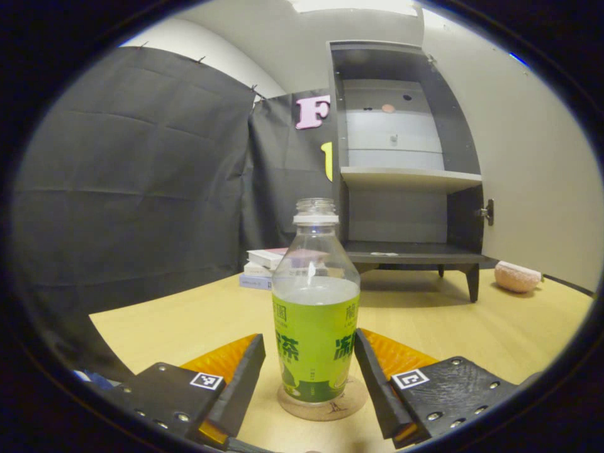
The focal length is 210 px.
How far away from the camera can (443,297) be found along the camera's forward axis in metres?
0.435

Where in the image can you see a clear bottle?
(314, 314)

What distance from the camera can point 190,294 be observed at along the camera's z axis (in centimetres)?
47.0

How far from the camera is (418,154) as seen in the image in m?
0.618

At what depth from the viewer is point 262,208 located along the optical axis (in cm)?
112.4

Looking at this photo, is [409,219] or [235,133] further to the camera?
[235,133]

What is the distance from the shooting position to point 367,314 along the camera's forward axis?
415mm

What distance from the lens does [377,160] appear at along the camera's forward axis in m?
0.667

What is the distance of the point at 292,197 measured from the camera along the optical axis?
3.554ft

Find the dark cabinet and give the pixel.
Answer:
(406,251)

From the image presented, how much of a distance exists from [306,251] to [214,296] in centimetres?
46.9

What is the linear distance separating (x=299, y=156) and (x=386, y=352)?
45.64 inches

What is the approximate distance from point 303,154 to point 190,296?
39.50 inches

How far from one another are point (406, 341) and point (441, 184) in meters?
0.435

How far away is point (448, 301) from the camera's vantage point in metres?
0.408

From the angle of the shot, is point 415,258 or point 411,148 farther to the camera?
point 411,148

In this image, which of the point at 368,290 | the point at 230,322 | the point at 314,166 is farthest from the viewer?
the point at 314,166

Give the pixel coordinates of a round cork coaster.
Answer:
(322,407)

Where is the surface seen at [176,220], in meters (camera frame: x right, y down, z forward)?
(-0.595, -0.034, 0.822)

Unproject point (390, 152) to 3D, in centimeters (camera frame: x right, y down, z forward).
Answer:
(32.7, -31.3, 65.1)
